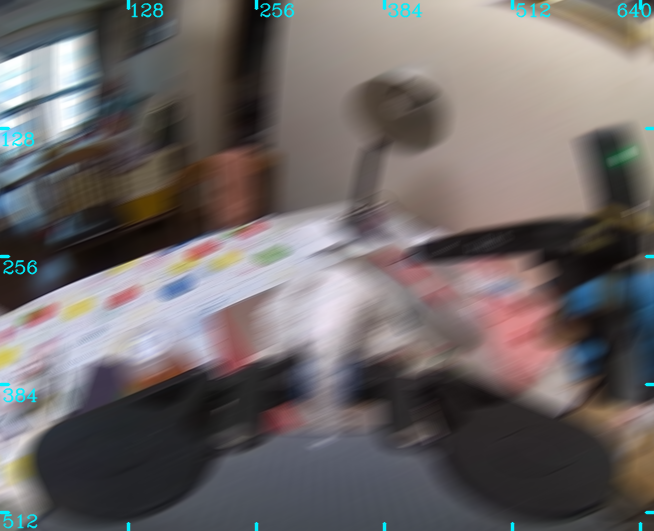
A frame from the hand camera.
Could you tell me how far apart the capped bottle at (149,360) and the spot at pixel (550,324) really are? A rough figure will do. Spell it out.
eleven inches
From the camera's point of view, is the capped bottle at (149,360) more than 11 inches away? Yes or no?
no
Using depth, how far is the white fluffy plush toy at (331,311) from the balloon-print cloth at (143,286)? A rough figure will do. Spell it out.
nineteen inches
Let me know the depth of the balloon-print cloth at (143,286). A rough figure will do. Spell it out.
nineteen inches
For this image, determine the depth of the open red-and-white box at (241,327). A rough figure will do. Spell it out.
fourteen inches
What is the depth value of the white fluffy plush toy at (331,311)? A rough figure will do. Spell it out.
five inches
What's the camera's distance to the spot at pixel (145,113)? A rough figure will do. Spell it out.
sixty-two inches
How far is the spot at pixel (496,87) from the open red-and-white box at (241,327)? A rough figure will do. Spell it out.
twenty-six inches
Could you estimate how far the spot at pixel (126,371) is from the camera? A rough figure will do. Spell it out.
seven inches
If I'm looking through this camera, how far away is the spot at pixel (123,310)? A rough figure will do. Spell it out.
seventeen inches
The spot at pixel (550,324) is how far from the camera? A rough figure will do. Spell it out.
seven inches
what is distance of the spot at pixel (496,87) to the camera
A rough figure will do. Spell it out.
nineteen inches
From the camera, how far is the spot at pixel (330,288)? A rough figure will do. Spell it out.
five inches
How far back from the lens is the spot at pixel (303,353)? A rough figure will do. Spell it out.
five inches
